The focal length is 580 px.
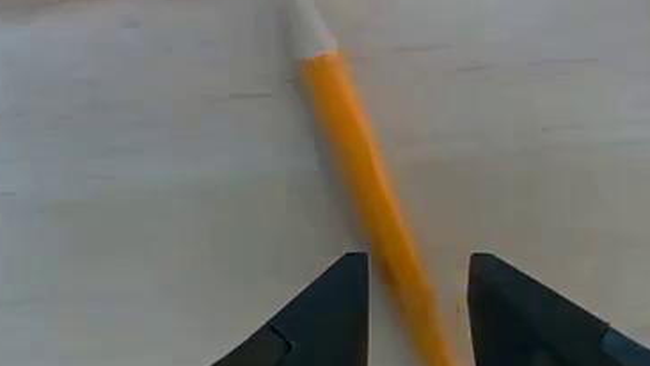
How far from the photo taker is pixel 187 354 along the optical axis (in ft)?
0.388

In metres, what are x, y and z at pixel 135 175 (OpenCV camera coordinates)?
(-0.033, -0.001, 0.105)

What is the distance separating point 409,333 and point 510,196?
0.035 metres

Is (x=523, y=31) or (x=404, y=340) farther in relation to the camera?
(x=404, y=340)

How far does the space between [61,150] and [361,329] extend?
0.060m

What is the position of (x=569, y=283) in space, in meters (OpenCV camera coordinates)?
(0.052, 0.021, 0.119)

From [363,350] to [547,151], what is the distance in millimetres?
52

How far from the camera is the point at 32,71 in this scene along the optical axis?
9.8cm

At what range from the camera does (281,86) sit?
10.1 centimetres

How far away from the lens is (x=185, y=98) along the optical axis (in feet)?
0.332

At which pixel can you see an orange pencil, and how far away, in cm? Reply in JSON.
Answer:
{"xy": [345, 125], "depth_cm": 10.2}

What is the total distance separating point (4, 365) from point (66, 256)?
2.7cm

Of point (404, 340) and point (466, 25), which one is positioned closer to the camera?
point (466, 25)

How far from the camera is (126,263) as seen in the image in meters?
0.111

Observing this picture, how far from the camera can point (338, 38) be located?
0.099m

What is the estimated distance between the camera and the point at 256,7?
9.7cm

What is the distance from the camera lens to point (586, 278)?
118 mm
